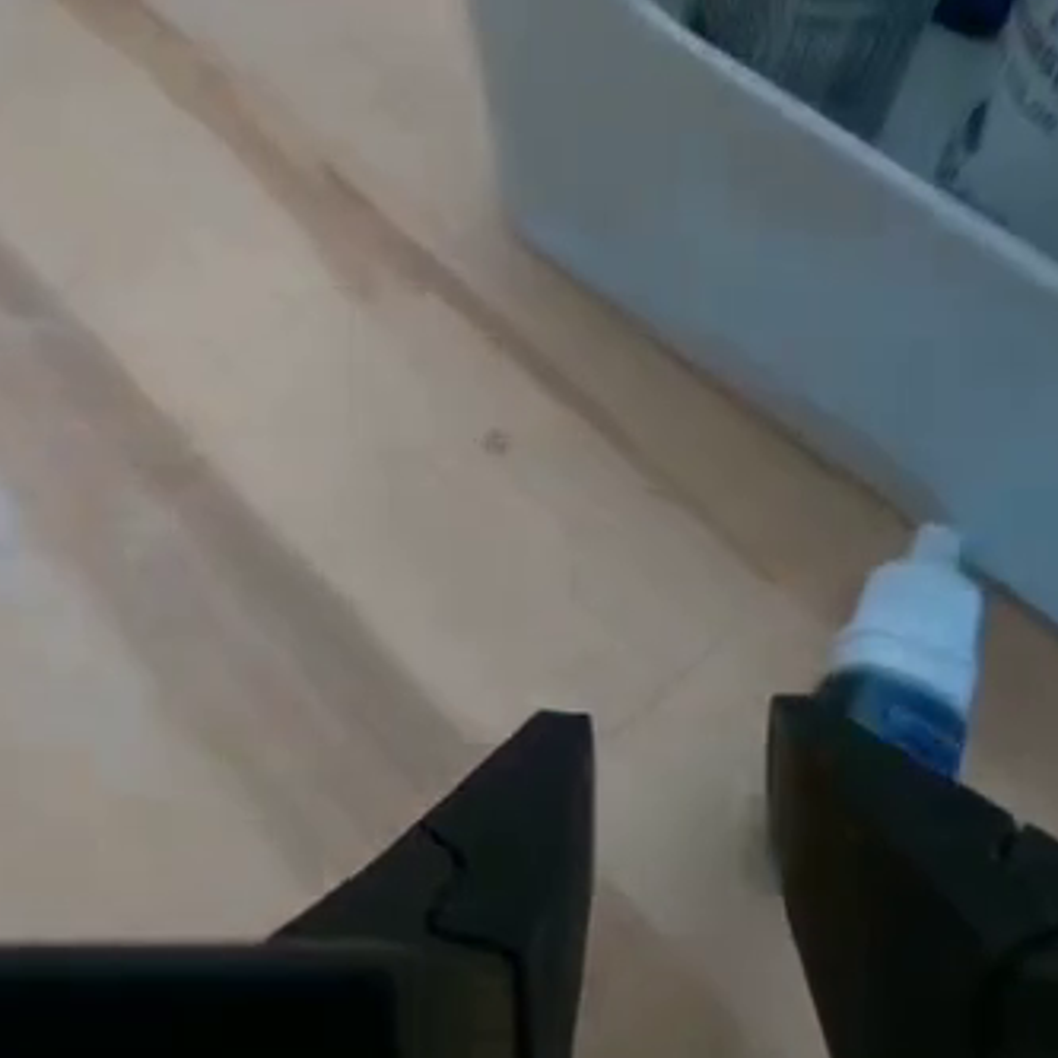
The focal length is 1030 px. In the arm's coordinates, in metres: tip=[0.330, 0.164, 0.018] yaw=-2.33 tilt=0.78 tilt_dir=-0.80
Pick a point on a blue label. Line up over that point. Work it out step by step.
Blue label: at (922, 722)
Where the gripper would land: (654, 792)
Offset right in the picture ≈ 0.029 m
Offset up in the picture ≈ 0.004 m
Picture right, in the arm's axes = (cos(yaw), sin(yaw)) = (cos(-2.33), sin(-2.33)) = (-0.688, -0.725)
Picture up, in the arm's axes = (-sin(yaw), cos(yaw)) = (0.725, -0.688)
Move = offset right · picture right + offset up · picture up = 0.029 · (-0.688, -0.725) + 0.004 · (0.725, -0.688) = (-0.017, -0.024) m
Goal = tip + move = (0.330, 0.164) + (-0.017, -0.024) = (0.313, 0.140) m
Length of the move = √((-0.017)² + (-0.024)²) = 0.029 m
Lined up before moving (within 0.02 m)? 0.029 ≥ 0.02, so no
